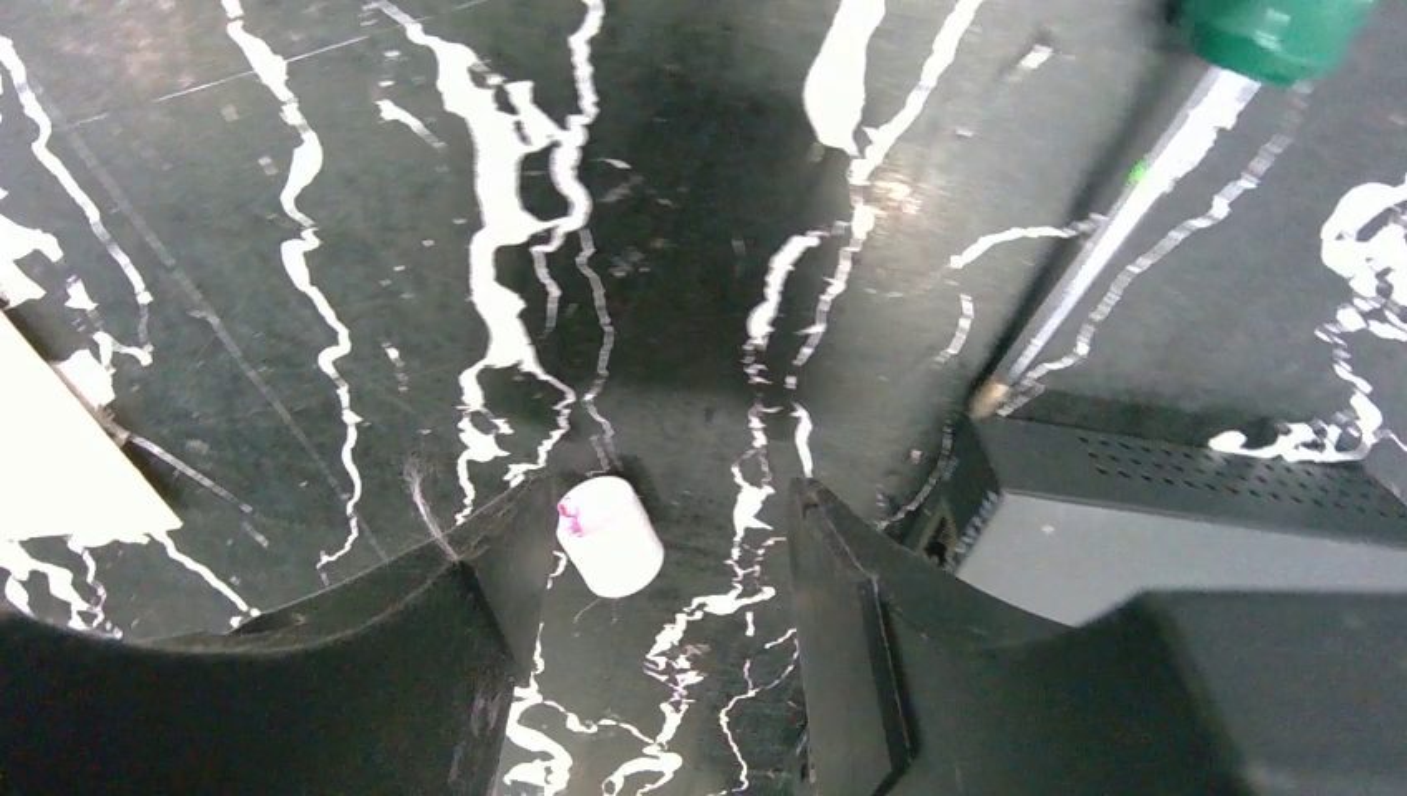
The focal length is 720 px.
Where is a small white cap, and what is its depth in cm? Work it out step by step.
Pixel: (608, 534)
Edge pixels: (580, 482), (635, 592)
Size in the image = sqrt((635 - 580)^2 + (592 - 482)^2) = 123 px
Actual size: about 3.0 cm
Distance = focal length * actual size / size in the image = 720 * 3.0 / 123 = 17.6 cm
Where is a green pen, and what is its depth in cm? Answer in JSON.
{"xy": [1275, 37], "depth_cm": 9.5}
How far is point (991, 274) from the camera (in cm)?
13.7
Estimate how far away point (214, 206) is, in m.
0.130
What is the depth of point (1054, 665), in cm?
4.3
